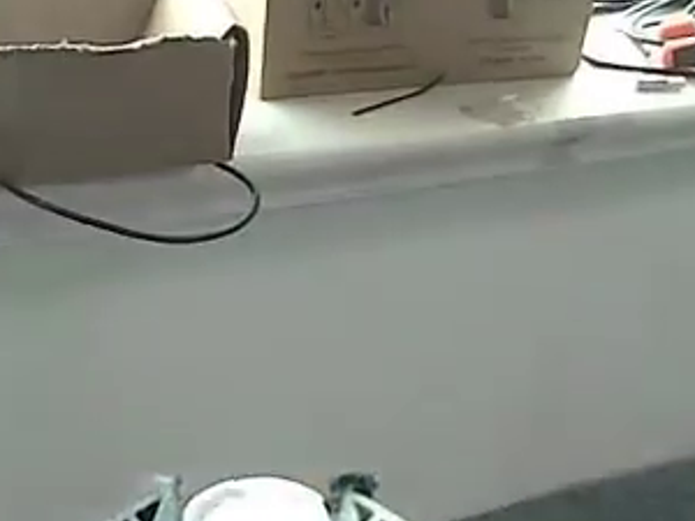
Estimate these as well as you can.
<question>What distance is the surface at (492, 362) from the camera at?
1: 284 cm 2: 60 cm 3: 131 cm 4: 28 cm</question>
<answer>2: 60 cm</answer>
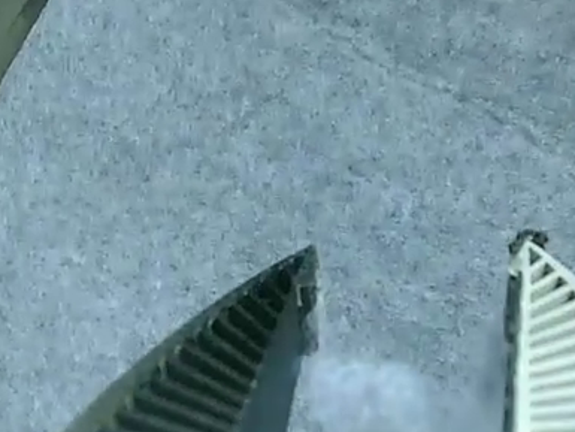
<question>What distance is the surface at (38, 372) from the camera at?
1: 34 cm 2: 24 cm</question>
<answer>1: 34 cm</answer>
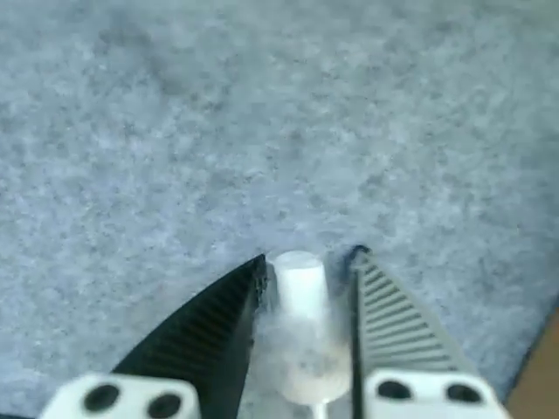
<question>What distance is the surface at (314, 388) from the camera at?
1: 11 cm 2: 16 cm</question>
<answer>1: 11 cm</answer>
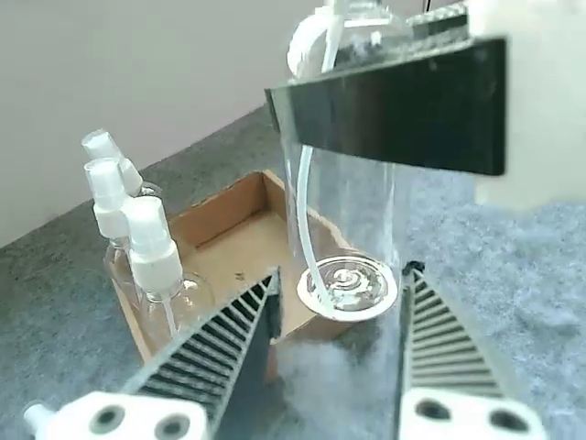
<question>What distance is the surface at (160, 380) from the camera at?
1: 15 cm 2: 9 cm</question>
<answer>2: 9 cm</answer>
